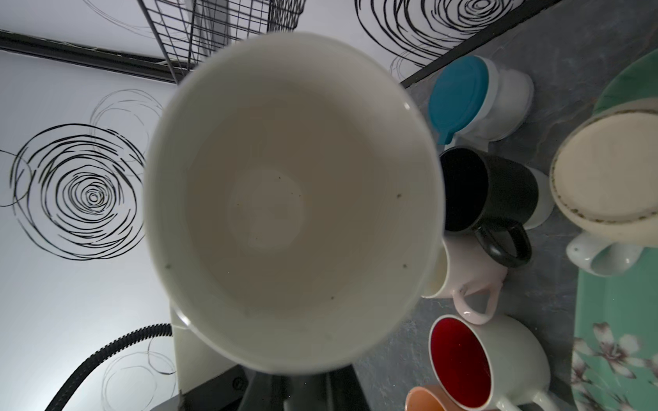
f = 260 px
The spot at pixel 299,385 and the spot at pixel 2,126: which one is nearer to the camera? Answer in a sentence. Checking the spot at pixel 299,385 against the spot at pixel 2,126, the one with less depth is the spot at pixel 299,385.
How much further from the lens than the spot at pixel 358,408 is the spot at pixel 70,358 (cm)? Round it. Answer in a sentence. The depth gap between the spot at pixel 358,408 and the farther spot at pixel 70,358 is 54 cm.
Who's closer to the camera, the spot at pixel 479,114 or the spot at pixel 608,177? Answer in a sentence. When the spot at pixel 479,114 and the spot at pixel 608,177 are compared by distance to the camera, the closer is the spot at pixel 608,177.
